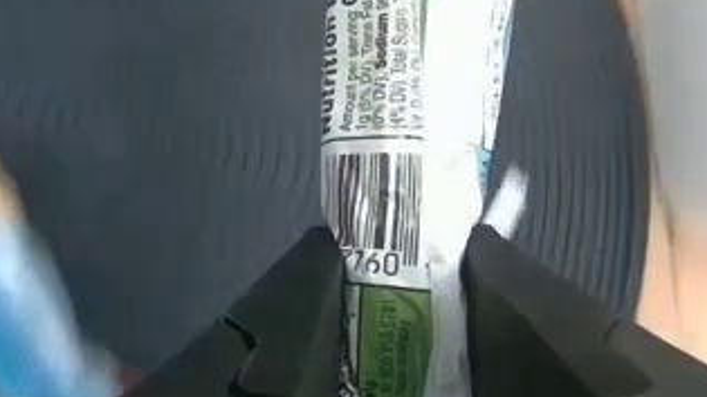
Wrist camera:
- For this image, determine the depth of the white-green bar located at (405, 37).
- 0.099 m
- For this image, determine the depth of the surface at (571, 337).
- 0.073 m
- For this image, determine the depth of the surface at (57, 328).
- 0.190 m
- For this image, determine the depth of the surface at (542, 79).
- 0.270 m
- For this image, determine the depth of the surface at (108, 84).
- 0.219 m
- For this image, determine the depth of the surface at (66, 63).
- 0.215 m
